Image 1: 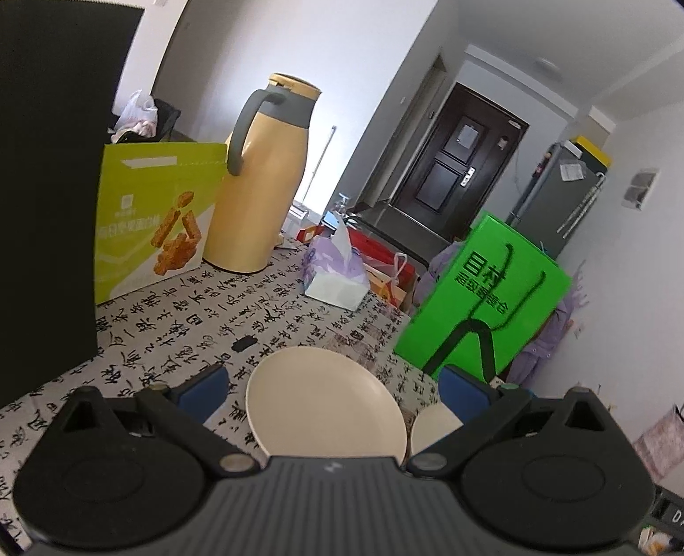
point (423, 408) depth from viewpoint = 472 mm
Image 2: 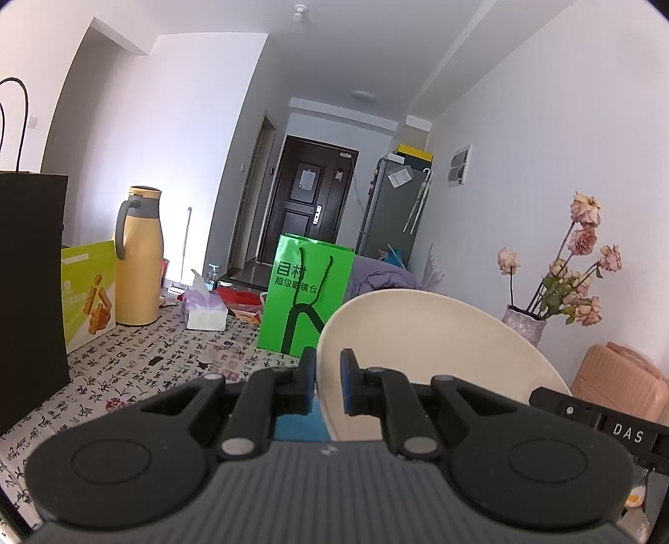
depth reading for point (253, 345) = 746 mm
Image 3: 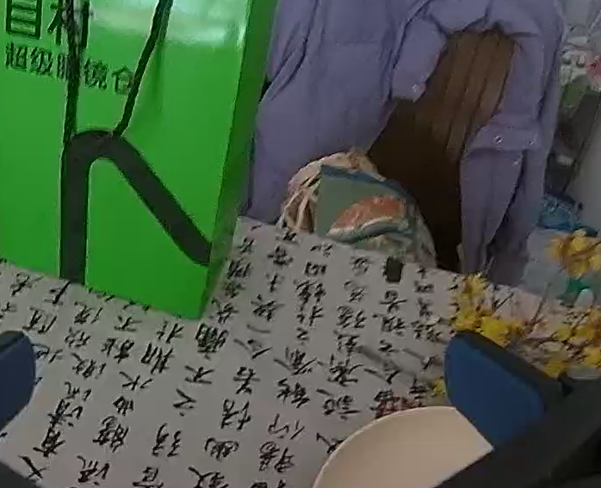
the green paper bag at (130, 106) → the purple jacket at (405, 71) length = 735 mm
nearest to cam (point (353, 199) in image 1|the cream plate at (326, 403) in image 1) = The cream plate at (326, 403) in image 1
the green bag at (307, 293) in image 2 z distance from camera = 724 mm
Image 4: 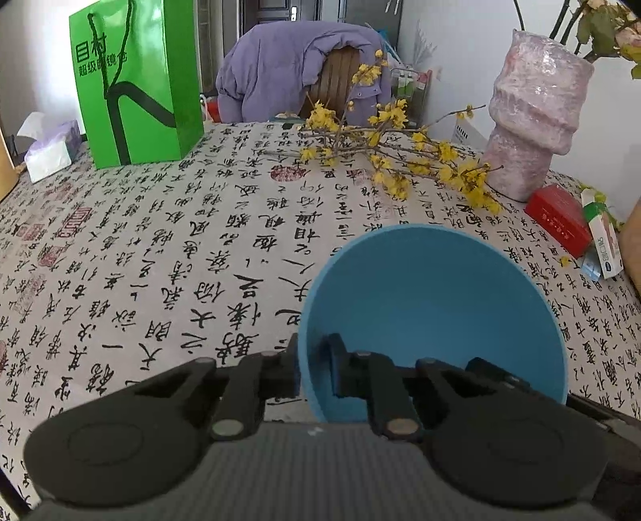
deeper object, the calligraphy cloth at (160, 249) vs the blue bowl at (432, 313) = The calligraphy cloth
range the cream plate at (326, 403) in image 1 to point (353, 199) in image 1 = 3257 mm
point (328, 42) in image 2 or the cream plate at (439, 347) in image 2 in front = The cream plate at (439, 347) in image 2
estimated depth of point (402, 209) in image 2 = 3314 mm
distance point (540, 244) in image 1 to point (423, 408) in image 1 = 2887 mm
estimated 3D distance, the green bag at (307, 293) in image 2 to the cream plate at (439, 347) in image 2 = 514 mm
